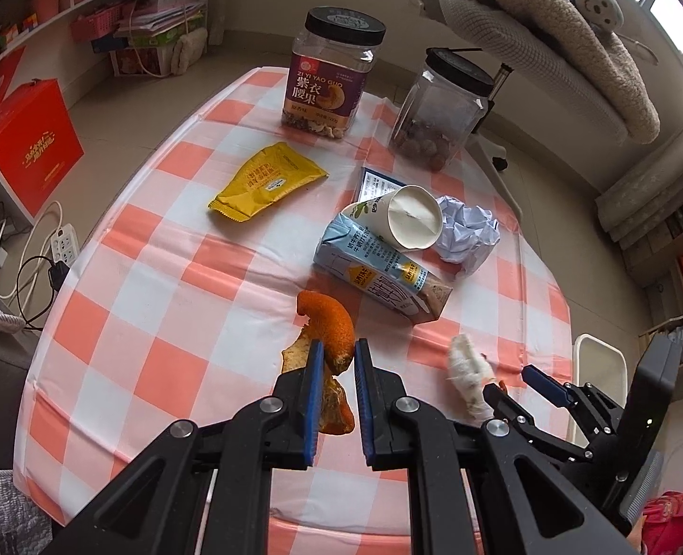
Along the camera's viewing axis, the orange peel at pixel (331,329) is 128 millimeters out.
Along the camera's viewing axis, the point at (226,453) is 56 millimeters out.
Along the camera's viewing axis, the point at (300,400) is 80 millimeters out.
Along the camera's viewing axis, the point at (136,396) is 186 millimeters out.
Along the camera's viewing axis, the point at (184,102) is 721 millimeters out.
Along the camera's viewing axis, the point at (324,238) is 231 millimeters out.
